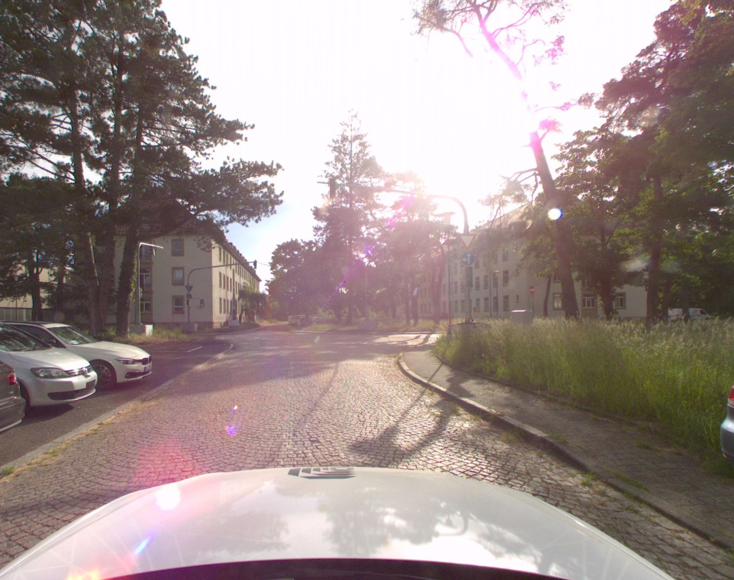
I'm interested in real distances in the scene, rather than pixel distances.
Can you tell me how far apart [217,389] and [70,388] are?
9.47 ft

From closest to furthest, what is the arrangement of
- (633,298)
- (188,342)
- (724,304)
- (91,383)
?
1. (91,383)
2. (188,342)
3. (633,298)
4. (724,304)

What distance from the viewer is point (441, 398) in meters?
7.83

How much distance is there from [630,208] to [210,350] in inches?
996

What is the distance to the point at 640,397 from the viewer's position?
19.0ft

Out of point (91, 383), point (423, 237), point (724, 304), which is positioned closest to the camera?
point (91, 383)

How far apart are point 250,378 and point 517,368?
6212mm

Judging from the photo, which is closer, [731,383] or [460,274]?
[731,383]

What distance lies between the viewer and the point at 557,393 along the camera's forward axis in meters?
7.18

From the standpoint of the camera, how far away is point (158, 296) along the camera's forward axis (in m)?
46.2

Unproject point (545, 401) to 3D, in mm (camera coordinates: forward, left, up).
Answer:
(6991, -2896, -1835)

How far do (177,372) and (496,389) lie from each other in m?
8.71

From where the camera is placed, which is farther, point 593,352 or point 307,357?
point 307,357

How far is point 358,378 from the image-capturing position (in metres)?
10.1

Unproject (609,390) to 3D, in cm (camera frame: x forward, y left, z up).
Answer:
(633, -350, -147)

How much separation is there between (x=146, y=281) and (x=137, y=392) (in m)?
49.7

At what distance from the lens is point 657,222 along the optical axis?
2087cm

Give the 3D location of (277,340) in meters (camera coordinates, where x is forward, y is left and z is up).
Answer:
(26.00, 6.04, -3.29)

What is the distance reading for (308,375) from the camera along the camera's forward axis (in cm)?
1019

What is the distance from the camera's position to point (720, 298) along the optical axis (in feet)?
249

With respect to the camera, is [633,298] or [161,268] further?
[633,298]

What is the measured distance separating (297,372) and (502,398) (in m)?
5.51

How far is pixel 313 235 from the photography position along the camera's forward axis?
4623 cm
